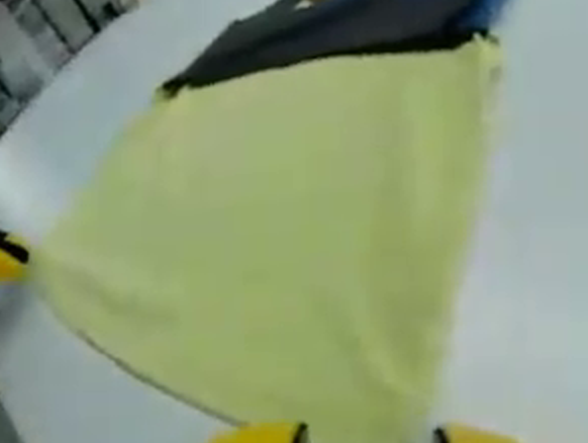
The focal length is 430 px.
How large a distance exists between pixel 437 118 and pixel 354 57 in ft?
0.356

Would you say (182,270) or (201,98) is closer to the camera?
(182,270)

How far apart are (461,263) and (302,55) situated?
0.764 feet

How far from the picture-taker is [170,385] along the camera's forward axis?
0.174 m

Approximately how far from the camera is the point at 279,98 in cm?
28.9

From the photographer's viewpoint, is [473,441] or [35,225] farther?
[35,225]

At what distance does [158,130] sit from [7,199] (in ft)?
1.358

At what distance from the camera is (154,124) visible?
0.382 meters

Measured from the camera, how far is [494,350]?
0.390ft

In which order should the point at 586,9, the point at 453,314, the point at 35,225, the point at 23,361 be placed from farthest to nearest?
the point at 35,225 → the point at 23,361 → the point at 586,9 → the point at 453,314

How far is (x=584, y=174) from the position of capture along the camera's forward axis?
13.9 centimetres

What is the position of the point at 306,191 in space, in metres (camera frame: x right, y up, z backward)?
(0.006, 0.015, -0.209)

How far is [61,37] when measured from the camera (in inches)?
199.19

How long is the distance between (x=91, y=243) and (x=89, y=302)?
0.061 metres

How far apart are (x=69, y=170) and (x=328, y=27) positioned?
1.108ft

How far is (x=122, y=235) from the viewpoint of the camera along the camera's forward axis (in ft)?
0.916

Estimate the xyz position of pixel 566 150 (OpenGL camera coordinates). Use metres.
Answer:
(0.114, 0.031, -0.151)

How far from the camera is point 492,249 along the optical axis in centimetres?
14.2

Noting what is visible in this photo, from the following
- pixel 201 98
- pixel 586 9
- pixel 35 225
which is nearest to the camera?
pixel 586 9

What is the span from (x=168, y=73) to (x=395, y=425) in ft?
1.587

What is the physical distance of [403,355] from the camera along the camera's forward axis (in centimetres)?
13.1

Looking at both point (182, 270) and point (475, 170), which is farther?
point (182, 270)

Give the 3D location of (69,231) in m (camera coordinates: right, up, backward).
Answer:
(-0.199, -0.008, -0.338)
